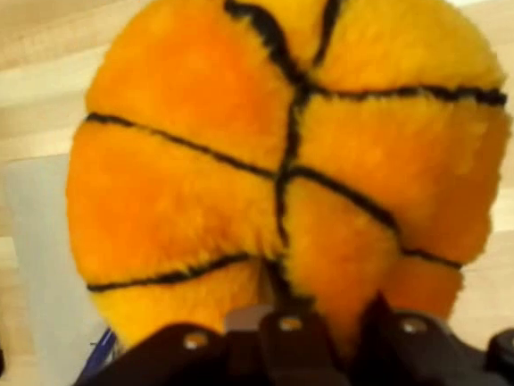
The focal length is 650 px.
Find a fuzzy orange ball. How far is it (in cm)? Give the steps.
Position in the image: (290, 138)
Opposite edges: (73, 143), (501, 158)
Apparent size = sqrt((501 - 73)**2 + (158 - 143)**2) = 428 px
Physical size ~ 9.8 cm
Distance from the camera = focal length * physical size / apparent size = 650 * 9.8 / 428 = 14.9 cm
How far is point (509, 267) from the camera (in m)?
0.384
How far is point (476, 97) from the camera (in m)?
0.134
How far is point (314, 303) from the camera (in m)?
0.138
